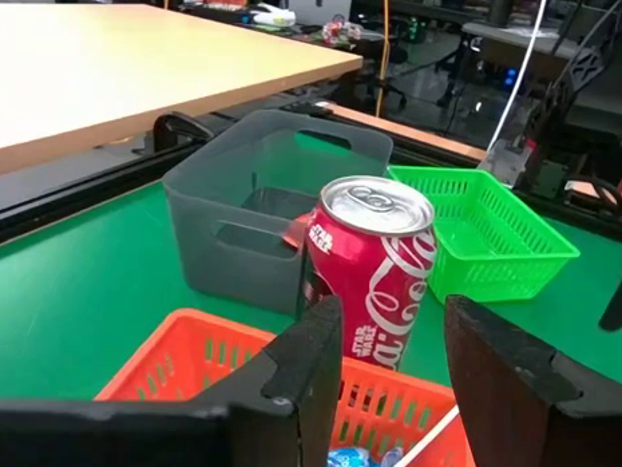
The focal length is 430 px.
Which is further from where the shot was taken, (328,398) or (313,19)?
(313,19)

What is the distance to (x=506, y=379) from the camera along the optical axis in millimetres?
67

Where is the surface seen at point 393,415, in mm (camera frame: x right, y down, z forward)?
(40, 88, 206)

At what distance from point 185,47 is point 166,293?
725 millimetres

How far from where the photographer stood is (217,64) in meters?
0.802

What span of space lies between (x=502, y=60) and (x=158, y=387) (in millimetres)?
923

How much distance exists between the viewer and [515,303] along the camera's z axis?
34.6 cm

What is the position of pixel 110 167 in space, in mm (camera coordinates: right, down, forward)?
(-192, -63, 428)

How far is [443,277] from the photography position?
1.049ft

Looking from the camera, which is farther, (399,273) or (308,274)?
(308,274)

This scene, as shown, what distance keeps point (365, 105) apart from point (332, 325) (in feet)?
9.839

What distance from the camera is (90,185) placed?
1.304 ft

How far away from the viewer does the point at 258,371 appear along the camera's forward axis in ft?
0.217

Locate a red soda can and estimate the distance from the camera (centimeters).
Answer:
(369, 265), 18.6 centimeters

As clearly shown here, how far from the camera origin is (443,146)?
25.74 inches

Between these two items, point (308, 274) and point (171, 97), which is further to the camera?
point (171, 97)

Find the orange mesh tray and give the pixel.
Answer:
(205, 374)

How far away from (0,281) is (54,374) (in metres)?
0.099

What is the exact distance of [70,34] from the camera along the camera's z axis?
0.863m
